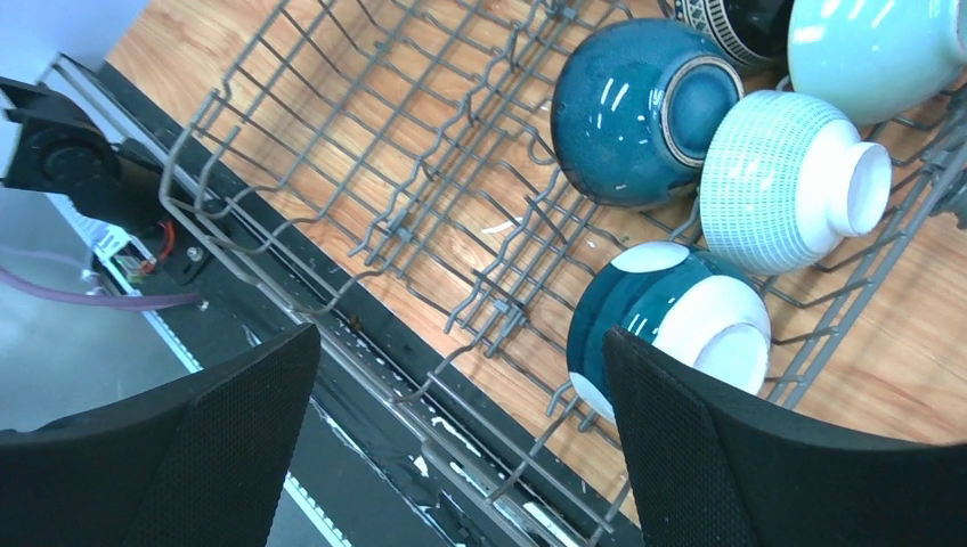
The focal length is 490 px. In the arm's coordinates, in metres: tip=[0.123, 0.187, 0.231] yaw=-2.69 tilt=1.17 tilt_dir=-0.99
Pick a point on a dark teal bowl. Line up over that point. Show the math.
Dark teal bowl: pixel (649, 84)
Going straight down, the gripper lands at: (561, 380)
Offset right in the picture ~ 0.070 m
Offset up in the picture ~ 0.149 m
Picture right, in the arm's axes = (cos(yaw), sin(yaw)) = (cos(-2.69), sin(-2.69)) = (-0.900, -0.436)
Picture up, in the arm's axes = (-sin(yaw), cos(yaw)) = (0.436, -0.900)
Move = offset right * picture right + offset up * picture up = 0.070 * (-0.900, -0.436) + 0.149 * (0.436, -0.900) = (0.002, -0.165) m
Target = tip + move = (0.123, 0.187) + (0.002, -0.165) = (0.125, 0.022) m
Length of the move = sqrt(0.002**2 + (-0.165)**2) = 0.165 m
Lined up before moving (within 0.02 m)? 0.165 >= 0.02, so no
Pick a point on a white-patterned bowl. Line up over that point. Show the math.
White-patterned bowl: pixel (794, 190)
Going straight down, the gripper lands at: (561, 380)
Offset right in the picture ~ 0.137 m
Offset up in the picture ~ 0.087 m
Picture right, in the arm's axes = (cos(yaw), sin(yaw)) = (cos(-2.69), sin(-2.69)) = (-0.900, -0.436)
Picture up, in the arm's axes = (-sin(yaw), cos(yaw)) = (0.436, -0.900)
Move = offset right * picture right + offset up * picture up = 0.137 * (-0.900, -0.436) + 0.087 * (0.436, -0.900) = (-0.085, -0.138) m
Target = tip + move = (0.123, 0.187) + (-0.085, -0.138) = (0.038, 0.049) m
Length of the move = sqrt((-0.085)**2 + (-0.138)**2) = 0.162 m
Lined up before moving (within 0.02 m)? 0.162 >= 0.02, so no
